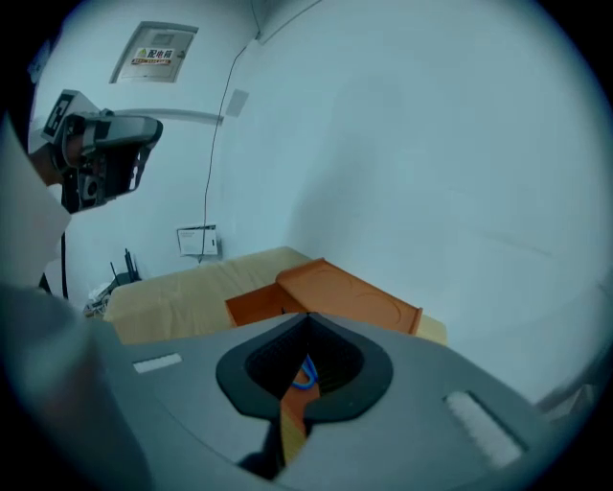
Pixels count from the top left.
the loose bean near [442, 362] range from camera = Loose bean not found
real distance the surface at [401, 171] to the surface at [427, 208] = 10.1 centimeters
depth offset the surface at [333, 154] relative to the container near [345, 292] = 14.0 centimeters
distance camera to the surface at [427, 332] = 22.5 centimeters
